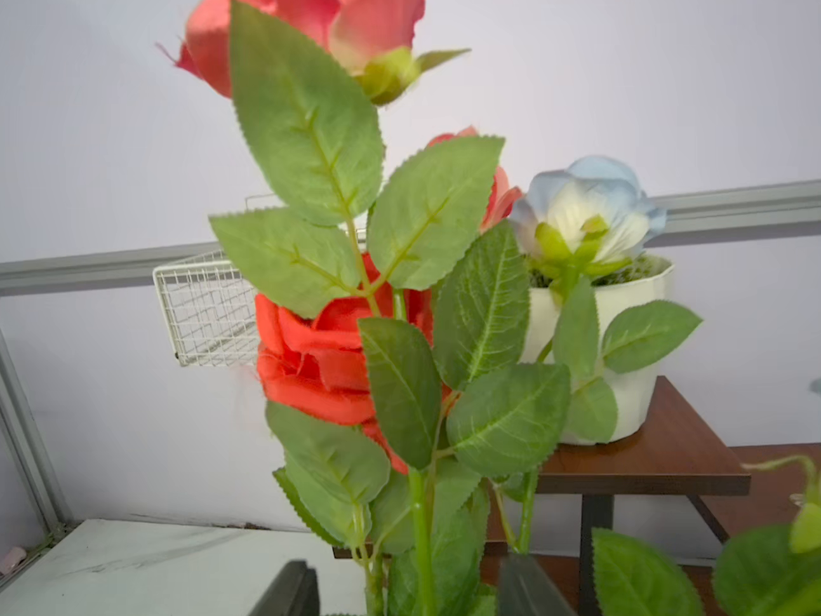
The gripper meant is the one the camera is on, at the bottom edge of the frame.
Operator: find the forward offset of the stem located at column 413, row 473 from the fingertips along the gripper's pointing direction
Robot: Roughly 5.7 centimeters
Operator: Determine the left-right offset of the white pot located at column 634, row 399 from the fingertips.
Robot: 16.7 centimeters right
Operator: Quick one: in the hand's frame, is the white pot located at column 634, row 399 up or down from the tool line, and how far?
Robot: 9.1 centimeters down
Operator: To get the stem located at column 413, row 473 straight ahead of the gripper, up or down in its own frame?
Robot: Down
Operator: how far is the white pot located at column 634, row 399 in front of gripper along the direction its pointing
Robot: Roughly 20.2 centimeters
